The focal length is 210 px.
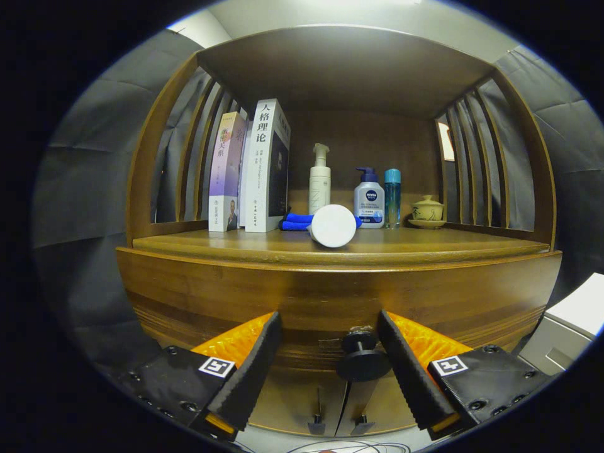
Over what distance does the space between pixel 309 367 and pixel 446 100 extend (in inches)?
24.54

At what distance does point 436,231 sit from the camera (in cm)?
32.6

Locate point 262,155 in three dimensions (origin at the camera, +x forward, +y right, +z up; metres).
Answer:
(0.295, -0.064, 0.124)

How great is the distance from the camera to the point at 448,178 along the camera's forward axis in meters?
0.402

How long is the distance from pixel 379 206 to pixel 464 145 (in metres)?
0.278

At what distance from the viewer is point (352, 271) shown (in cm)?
14.0

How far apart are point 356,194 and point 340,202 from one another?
4.17 inches

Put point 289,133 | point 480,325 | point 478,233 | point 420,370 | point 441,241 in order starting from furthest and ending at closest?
point 289,133
point 478,233
point 441,241
point 480,325
point 420,370

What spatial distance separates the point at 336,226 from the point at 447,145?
0.467 m

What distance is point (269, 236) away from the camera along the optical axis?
0.817ft

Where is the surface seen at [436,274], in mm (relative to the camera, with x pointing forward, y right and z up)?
(130, 102, -42)

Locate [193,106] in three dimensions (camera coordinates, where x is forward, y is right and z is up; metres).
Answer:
(0.747, -0.578, 0.688)

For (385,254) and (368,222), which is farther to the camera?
(368,222)

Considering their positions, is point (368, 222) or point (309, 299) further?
point (368, 222)

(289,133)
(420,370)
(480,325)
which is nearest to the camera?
(420,370)

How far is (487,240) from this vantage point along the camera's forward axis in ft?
0.616

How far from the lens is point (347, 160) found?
47.7 centimetres

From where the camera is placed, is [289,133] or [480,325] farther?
[289,133]

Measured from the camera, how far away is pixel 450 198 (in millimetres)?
402

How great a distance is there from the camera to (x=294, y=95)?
0.405 metres

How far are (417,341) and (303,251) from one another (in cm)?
10.8

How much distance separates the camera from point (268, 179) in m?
0.305

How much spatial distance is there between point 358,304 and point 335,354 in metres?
0.061
